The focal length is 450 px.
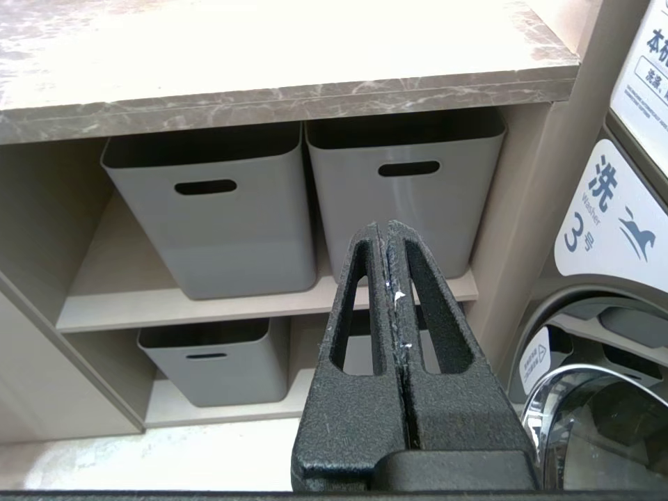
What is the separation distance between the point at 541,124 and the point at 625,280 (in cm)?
19.3

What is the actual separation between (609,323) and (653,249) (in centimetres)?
29.5

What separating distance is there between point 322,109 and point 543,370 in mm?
375

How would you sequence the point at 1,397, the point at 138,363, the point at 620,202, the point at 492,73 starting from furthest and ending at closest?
the point at 138,363
the point at 1,397
the point at 492,73
the point at 620,202

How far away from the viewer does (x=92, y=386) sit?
2.873ft

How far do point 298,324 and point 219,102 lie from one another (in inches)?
33.67

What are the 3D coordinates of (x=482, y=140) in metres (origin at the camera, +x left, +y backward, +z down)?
(-0.181, -0.544, -0.134)

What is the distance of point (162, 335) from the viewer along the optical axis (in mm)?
912

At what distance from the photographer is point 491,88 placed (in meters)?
0.420

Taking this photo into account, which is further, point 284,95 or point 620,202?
point 284,95

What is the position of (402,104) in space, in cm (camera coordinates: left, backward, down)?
(-6.5, -42.8, -14.0)

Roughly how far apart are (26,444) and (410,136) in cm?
112.7

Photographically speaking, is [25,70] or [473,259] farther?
[473,259]

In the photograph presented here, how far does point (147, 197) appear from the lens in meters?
0.588

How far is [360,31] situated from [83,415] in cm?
94.6

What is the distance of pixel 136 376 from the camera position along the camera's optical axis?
102.6cm

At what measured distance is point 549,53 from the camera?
42.4 centimetres

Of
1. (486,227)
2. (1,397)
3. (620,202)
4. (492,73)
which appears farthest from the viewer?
(1,397)

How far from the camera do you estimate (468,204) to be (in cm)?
63.0

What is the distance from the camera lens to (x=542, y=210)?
21.13 inches

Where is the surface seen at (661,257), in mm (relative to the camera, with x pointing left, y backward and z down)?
(-229, -306, 5)

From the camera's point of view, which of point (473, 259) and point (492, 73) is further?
point (473, 259)

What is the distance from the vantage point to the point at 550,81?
0.418 metres
